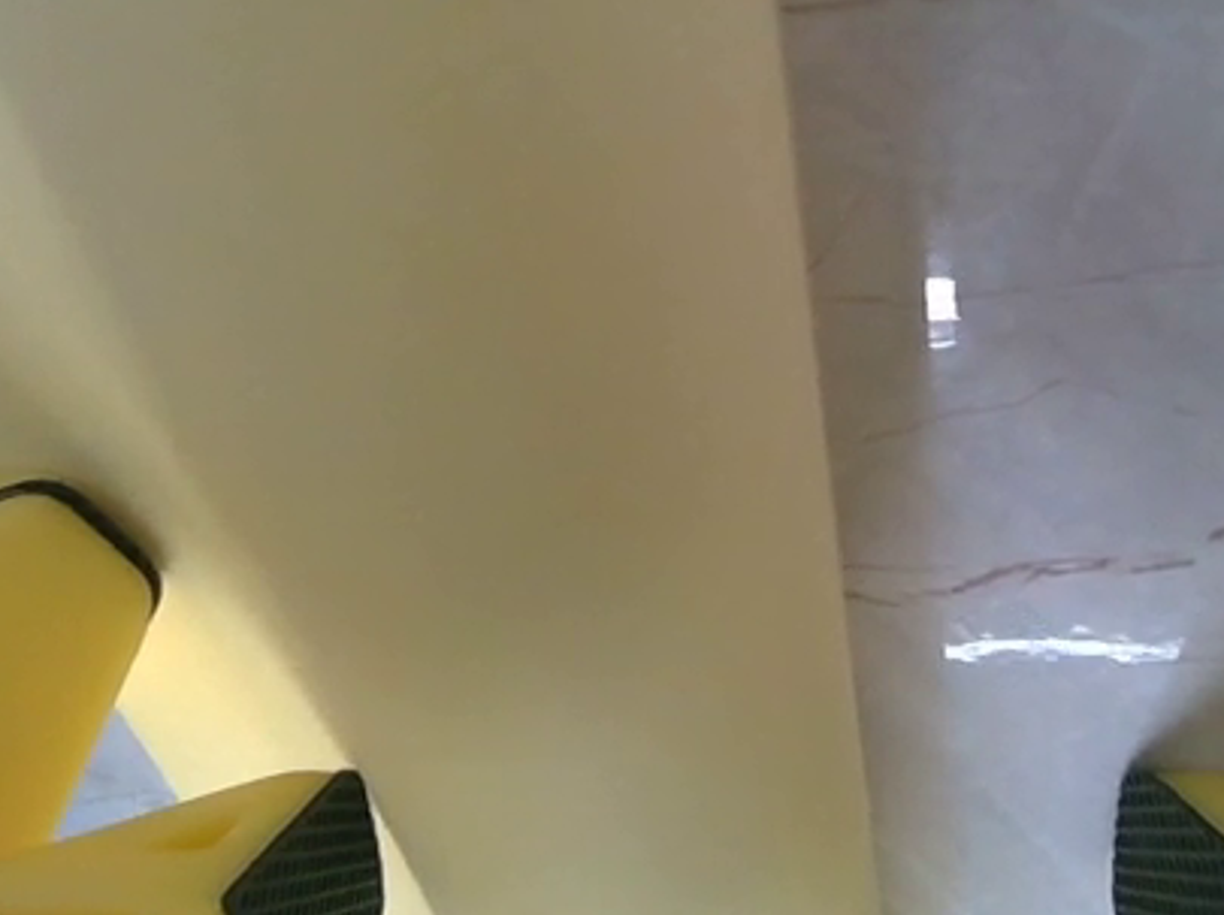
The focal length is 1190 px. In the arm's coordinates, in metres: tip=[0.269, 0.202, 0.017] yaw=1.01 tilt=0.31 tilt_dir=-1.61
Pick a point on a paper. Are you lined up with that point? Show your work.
Paper: pixel (385, 258)
Spot straight below the gripper: (771, 752)
Error right in the image ~ -0.026 m
Error up in the image ~ 0.044 m
Image right, in the arm's axes = (cos(yaw), sin(yaw)) = (cos(1.01), sin(1.01)) = (0.532, 0.847)
Image up, in the arm's axes = (-sin(yaw), cos(yaw)) = (-0.847, 0.532)
Move = error right * image right + error up * image up = -0.026 * (0.532, 0.847) + 0.044 * (-0.847, 0.532) = (-0.051, 0.001) m
Target = tip + move = (0.269, 0.202) + (-0.051, 0.001) = (0.218, 0.203) m
Length of the move = sqrt((-0.051)**2 + 0.001**2) = 0.051 m
Lined up (within 0.02 m)? 0.051 >= 0.02, so no
